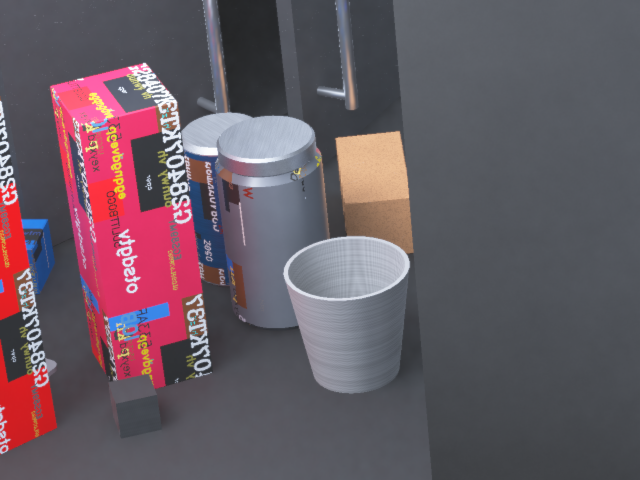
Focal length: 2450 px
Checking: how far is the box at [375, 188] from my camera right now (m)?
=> 1.90
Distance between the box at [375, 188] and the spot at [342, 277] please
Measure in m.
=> 0.15
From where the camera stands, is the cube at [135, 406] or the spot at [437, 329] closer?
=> spot at [437, 329]
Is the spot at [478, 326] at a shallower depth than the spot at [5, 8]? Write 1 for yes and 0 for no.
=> 1
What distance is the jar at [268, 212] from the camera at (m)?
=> 1.77
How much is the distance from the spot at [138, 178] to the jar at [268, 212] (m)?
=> 0.12
